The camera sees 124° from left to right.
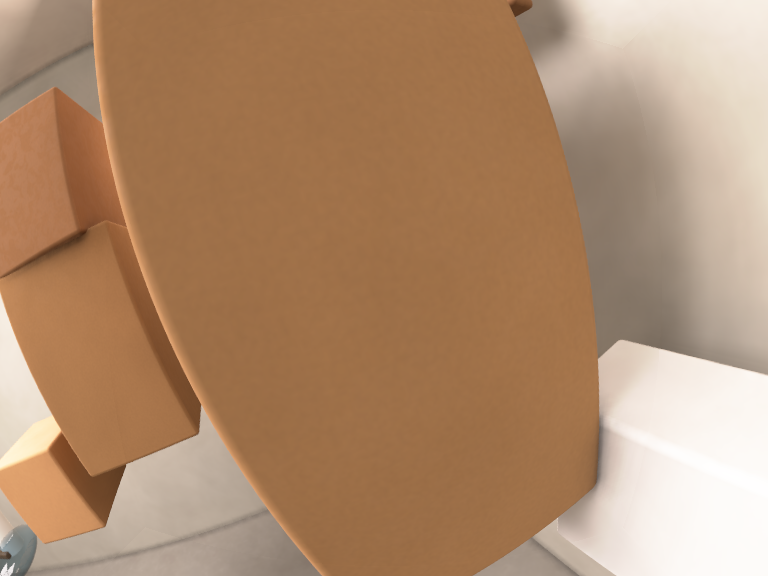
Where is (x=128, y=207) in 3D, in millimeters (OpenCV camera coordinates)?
(-123, -39, 137)

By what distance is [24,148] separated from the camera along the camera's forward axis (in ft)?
1.511

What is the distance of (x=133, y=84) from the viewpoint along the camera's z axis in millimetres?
126

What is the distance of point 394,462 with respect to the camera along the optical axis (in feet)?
0.658

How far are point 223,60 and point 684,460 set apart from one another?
1.365 feet

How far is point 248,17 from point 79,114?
0.902 metres

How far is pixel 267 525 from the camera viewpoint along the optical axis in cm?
153.5

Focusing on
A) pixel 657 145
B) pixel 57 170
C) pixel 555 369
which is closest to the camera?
pixel 555 369

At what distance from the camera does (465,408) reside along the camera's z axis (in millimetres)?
213

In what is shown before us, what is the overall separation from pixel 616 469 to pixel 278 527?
182.3 cm

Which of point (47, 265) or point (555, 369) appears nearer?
point (555, 369)

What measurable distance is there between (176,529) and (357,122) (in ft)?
7.501

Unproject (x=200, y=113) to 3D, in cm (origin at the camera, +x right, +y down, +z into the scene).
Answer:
(-8.9, -8.5, 14.2)

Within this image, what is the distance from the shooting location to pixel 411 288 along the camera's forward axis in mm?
189

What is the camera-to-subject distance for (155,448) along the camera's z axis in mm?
676

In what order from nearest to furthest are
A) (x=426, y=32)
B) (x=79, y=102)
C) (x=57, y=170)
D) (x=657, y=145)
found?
(x=426, y=32), (x=657, y=145), (x=57, y=170), (x=79, y=102)

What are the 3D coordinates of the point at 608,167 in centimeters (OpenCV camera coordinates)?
(33.5, -18.0, 43.4)

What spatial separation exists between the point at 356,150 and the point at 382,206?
0.032 metres

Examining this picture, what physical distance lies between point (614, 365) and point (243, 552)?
189.3cm

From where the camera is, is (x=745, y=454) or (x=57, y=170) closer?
(x=745, y=454)

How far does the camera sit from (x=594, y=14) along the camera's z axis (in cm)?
32.4

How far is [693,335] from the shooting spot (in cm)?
38.0
